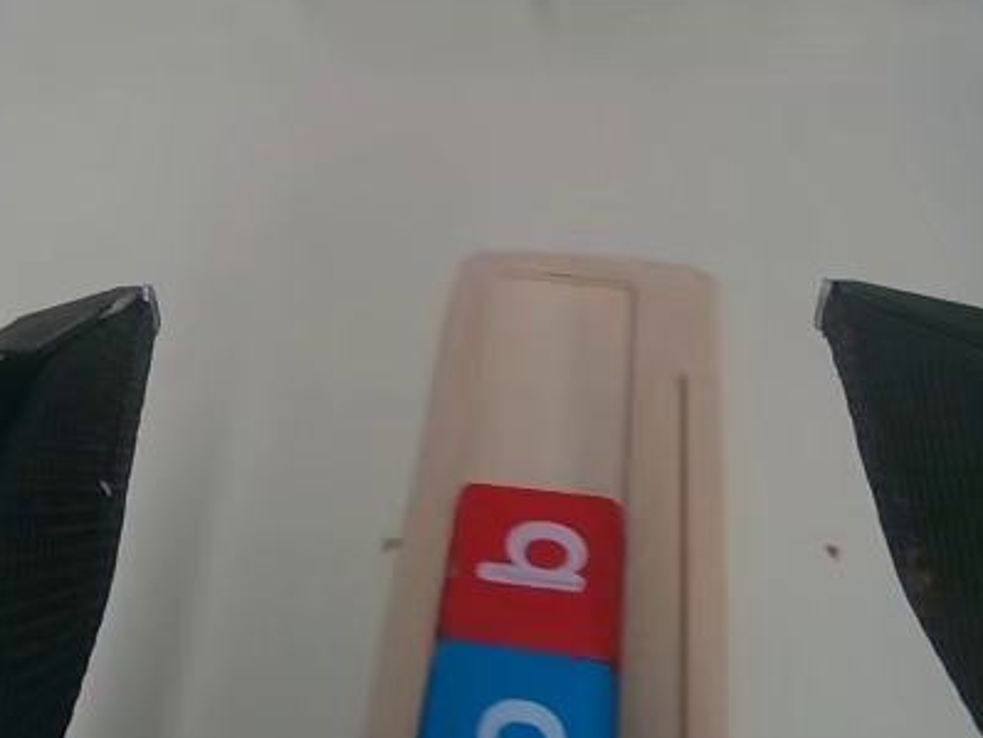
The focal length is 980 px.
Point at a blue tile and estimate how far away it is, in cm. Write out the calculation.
Position in the image: (519, 721)
Opposite edges: (423, 728), (616, 728)
Apparent size = 616 - 423 = 193 px
Physical size ≈ 2.9 cm
Depth = focal length × physical size / apparent size = 980 × 2.9 / 193 = 14.7 cm
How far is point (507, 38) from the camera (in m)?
0.317
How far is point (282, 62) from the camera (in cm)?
31.9
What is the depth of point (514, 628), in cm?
15.5
